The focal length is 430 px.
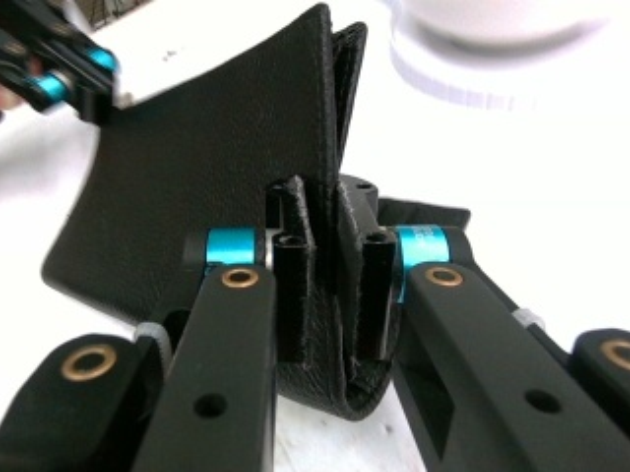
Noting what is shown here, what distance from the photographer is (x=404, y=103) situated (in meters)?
0.235

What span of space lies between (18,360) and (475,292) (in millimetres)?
213

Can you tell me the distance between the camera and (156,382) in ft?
0.207

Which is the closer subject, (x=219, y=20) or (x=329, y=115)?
(x=329, y=115)

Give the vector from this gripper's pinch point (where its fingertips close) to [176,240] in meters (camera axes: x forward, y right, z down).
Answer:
(0.054, -0.056, -0.004)

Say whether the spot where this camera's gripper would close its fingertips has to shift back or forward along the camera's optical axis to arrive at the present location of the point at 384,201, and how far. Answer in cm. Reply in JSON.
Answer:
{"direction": "forward", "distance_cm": 6.5}

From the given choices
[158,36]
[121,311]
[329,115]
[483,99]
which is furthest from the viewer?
[158,36]

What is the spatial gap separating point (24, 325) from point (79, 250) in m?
0.049

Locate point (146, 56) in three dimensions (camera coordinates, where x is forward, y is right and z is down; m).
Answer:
(0.372, -0.151, -0.162)

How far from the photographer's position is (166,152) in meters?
0.187

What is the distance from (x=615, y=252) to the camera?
15.5cm

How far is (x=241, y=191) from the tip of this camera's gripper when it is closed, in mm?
51

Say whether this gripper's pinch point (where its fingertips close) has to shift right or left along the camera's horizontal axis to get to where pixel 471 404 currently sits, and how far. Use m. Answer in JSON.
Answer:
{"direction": "right", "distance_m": 0.020}

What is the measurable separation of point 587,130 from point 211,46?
0.908ft

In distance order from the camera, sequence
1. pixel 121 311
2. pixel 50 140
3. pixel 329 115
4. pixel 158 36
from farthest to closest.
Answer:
1. pixel 158 36
2. pixel 50 140
3. pixel 121 311
4. pixel 329 115

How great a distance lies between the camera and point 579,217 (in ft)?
0.548

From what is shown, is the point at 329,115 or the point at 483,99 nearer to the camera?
the point at 329,115

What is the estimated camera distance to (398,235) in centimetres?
9.2

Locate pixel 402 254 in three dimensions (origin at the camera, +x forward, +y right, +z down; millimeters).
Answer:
(89, 18, 4)

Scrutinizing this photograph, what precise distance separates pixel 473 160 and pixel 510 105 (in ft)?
0.125

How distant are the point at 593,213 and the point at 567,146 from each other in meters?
0.037

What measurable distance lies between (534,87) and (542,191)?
0.056 meters

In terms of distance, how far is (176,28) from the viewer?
391 mm

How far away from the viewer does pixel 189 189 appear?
170 mm

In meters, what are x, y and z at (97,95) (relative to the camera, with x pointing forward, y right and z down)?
(0.211, -0.112, -0.072)

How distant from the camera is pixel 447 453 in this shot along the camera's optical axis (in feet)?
0.221

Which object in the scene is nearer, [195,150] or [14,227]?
[195,150]
